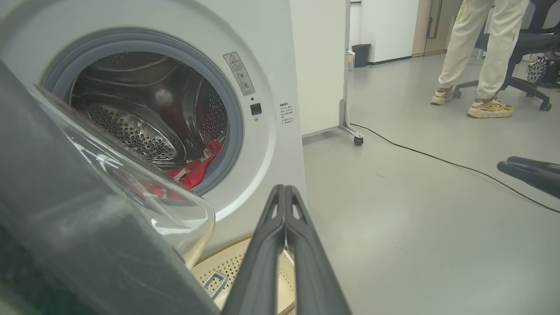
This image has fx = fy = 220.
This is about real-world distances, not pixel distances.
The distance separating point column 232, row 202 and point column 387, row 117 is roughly 1111 mm.
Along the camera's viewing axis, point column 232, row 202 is 440 mm out.
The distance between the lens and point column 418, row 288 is 491 mm.
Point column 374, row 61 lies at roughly 2093 mm from the camera.
